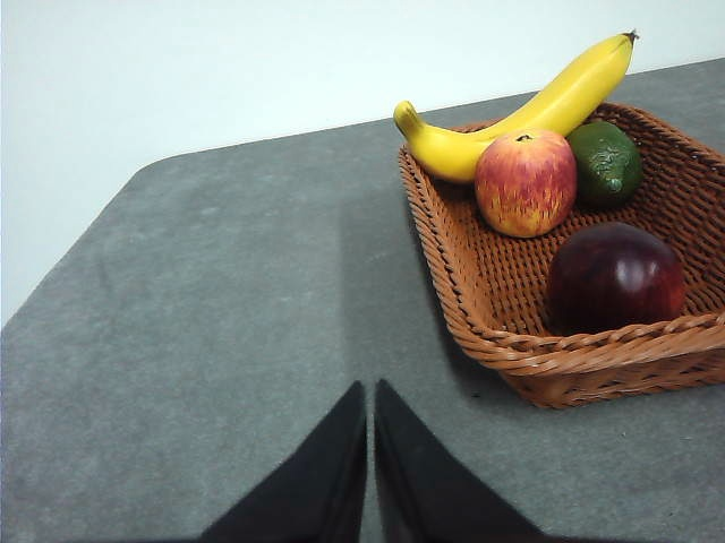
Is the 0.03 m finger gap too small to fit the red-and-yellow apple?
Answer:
Yes.
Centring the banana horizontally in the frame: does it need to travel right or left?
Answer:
left
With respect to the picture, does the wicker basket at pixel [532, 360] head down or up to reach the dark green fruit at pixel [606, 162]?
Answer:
up
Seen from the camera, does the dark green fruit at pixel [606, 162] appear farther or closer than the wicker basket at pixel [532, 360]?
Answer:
farther
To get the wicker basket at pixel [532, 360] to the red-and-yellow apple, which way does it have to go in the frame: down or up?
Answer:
up
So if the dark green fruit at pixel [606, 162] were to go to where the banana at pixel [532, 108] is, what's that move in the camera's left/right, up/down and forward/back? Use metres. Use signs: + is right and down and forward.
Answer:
[-0.037, -0.053, 0.046]
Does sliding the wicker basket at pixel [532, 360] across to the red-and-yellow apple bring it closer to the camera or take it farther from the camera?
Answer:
farther
